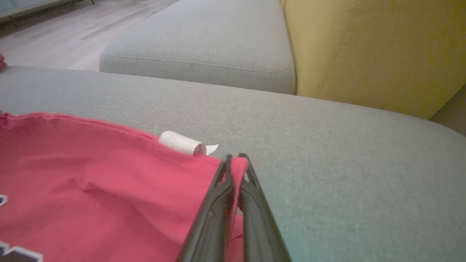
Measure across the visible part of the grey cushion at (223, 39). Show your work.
True span ≈ 49.0 cm
Edge pixels: (130, 28), (290, 47)
Span in the image = sqrt((290 - 130)^2 + (47 - 28)^2) = 161 px
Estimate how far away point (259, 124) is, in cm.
23.2
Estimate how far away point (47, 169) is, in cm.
16.0
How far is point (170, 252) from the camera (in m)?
0.121
